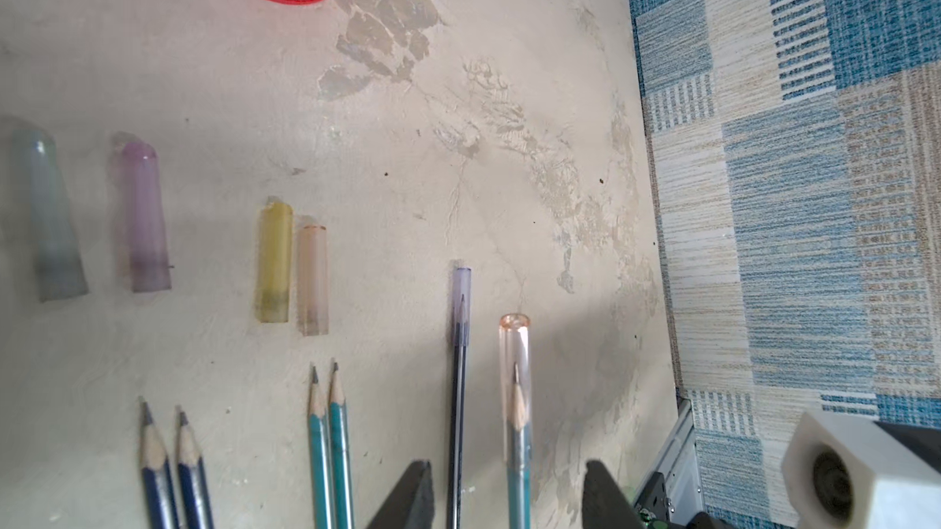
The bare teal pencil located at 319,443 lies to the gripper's left.
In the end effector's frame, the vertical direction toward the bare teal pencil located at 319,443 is down.
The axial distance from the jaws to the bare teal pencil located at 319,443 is 2 inches.
